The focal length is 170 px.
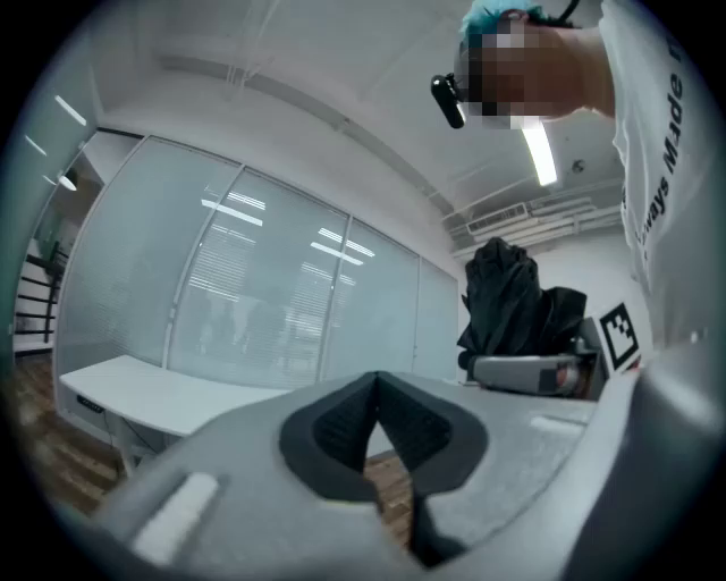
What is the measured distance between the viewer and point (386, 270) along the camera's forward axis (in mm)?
2262

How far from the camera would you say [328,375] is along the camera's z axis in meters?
1.613

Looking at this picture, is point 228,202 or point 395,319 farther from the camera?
point 395,319

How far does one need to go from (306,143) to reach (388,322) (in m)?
2.637

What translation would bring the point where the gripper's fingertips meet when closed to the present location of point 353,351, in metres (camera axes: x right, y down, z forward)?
(-0.135, 0.617, 1.706)

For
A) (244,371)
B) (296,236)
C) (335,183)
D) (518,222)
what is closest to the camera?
(244,371)

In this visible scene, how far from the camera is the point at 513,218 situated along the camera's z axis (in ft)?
8.165

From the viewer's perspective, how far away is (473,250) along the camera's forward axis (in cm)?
311.7

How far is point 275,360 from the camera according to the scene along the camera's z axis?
1.354 meters

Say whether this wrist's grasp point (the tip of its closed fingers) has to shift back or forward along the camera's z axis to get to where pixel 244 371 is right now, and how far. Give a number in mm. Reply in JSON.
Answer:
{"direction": "forward", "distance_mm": 1077}

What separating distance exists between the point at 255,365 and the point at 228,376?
0.816 ft

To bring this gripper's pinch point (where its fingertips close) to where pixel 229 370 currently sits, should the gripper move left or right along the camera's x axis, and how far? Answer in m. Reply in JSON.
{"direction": "left", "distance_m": 1.122}

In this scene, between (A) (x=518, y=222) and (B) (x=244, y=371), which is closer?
(B) (x=244, y=371)

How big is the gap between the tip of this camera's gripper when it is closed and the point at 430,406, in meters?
0.052

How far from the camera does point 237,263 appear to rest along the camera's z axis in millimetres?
1281

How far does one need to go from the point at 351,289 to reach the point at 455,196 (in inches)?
110.48

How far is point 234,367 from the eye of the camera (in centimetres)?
114.7

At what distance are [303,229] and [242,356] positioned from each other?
52.81 inches

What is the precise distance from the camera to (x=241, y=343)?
1216 millimetres

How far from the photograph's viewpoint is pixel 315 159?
6.082 feet

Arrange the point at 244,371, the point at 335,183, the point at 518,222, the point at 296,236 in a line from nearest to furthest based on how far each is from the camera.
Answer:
the point at 244,371
the point at 296,236
the point at 335,183
the point at 518,222

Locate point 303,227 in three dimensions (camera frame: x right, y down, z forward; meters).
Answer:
(-0.644, -0.660, 1.680)

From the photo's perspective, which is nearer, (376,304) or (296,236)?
(296,236)

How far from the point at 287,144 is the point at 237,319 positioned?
2115mm

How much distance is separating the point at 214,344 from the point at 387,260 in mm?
2121

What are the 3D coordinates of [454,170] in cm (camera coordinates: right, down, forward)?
(151.8, -203.5, 236.6)

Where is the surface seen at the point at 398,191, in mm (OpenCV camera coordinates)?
(588, -1726, 2704)
